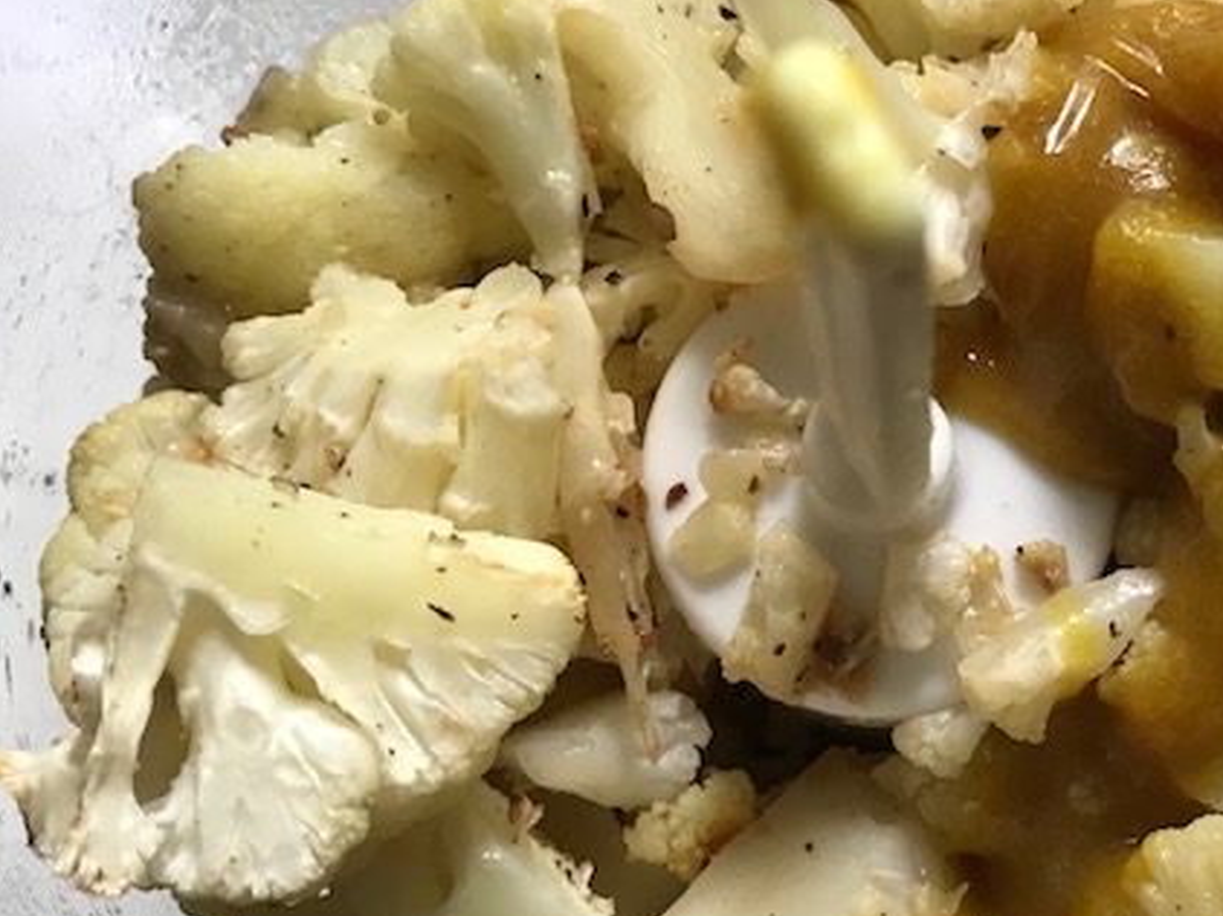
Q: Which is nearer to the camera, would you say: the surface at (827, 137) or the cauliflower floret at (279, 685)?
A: The surface at (827, 137)
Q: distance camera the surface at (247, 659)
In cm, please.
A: 24.5 cm
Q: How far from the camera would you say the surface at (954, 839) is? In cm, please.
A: 26.2 cm
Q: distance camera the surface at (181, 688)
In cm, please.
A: 24.6 cm
